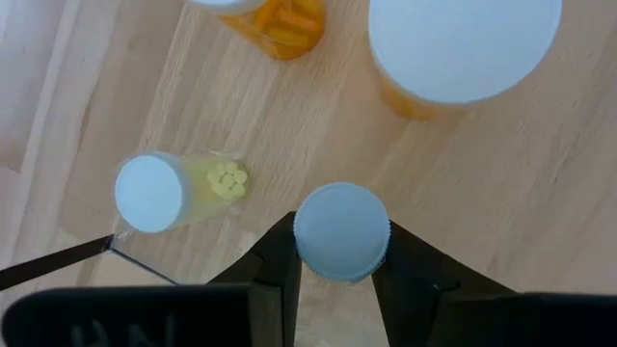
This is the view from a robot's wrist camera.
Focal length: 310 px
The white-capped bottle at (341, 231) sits 8 centimeters from the camera.
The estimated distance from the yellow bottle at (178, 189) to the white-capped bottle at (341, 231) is 5 centimeters.
